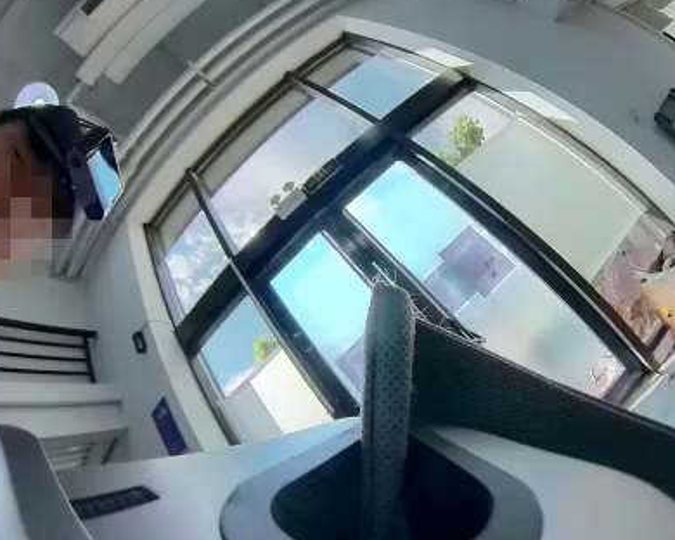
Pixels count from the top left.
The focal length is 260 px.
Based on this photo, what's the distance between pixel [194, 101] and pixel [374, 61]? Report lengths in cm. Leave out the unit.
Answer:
198.5
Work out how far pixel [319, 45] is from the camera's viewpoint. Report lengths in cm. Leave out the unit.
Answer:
270.4
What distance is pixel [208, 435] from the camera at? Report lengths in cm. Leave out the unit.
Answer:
166.3
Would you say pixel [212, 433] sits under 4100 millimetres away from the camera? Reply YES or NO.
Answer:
YES
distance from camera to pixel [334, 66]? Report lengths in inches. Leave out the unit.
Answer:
105.6
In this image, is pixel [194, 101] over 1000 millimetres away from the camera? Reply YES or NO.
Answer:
YES
